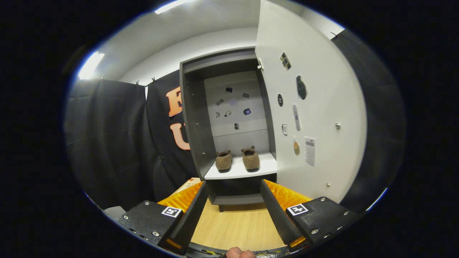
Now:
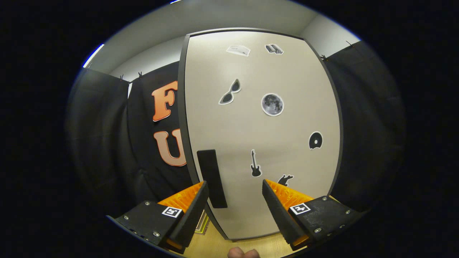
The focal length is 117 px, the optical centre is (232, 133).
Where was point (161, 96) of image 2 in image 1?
[173, 96]
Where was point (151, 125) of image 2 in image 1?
[168, 119]
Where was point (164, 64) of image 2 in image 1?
[174, 69]
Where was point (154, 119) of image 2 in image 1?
[170, 115]
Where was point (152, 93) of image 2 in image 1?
[166, 94]
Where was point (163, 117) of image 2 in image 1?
[176, 112]
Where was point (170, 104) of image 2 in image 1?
[182, 102]
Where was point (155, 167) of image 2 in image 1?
[171, 153]
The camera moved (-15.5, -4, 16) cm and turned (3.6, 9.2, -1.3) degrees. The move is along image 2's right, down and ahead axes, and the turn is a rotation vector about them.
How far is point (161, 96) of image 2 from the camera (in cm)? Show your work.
Match in image 1: (173, 96)
Lens distortion: too large to triangulate
Depth ≈ 75.3 cm
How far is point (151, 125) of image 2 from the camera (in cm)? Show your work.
Match in image 1: (168, 119)
Lens distortion: too large to triangulate
Depth ≈ 74.0 cm
